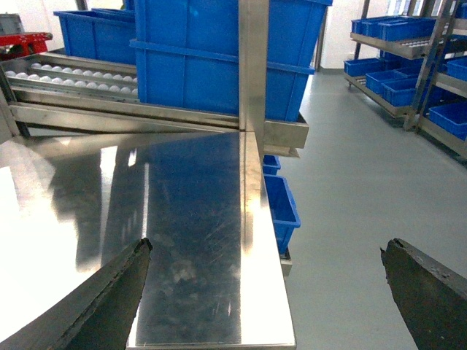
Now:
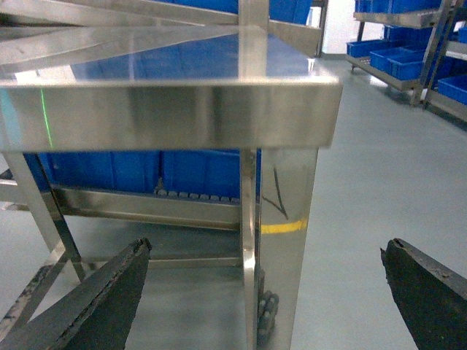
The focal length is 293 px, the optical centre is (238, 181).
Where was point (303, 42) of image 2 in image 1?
[294, 137]
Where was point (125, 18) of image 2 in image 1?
[143, 125]
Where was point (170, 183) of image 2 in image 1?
hidden
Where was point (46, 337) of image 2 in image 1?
on the gripper
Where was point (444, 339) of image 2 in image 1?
on the gripper
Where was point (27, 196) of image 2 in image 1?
hidden
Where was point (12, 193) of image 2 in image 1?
hidden
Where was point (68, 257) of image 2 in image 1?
hidden
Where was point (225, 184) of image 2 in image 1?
hidden
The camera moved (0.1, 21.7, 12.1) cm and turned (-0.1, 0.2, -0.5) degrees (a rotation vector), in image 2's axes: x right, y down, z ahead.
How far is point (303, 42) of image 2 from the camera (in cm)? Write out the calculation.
Same point in image 1: (294, 137)
Lens distortion: small
Without the rotation = (294, 137) rotated by (0.1, -0.2, 0.5) degrees = (293, 137)
Parallax in y = 137 - 42 = 95 px
Pixels from centre = 137 - 181 = -44 px
Depth = (focal length * move down - pixels from centre * move ahead) / parallax = (293 * 21.7 - (-44) * 12.1) / 95 = (6358.1 - (-532.4)) / 95 = 6890.5 / 95 = 72.5 cm
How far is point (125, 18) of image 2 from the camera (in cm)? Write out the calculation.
Same point in image 1: (143, 125)
Lens distortion: small
Without the rotation = (143, 125) rotated by (0.1, -0.2, 0.5) degrees = (142, 124)
Parallax in y = 124 - 18 = 106 px
Pixels from centre = 124 - 181 = -57 px
Depth = (focal length * move down - pixels from centre * move ahead) / parallax = (293 * 21.7 - (-57) * 12.1) / 106 = (6358.1 - (-689.7)) / 106 = 7047.8 / 106 = 66.5 cm
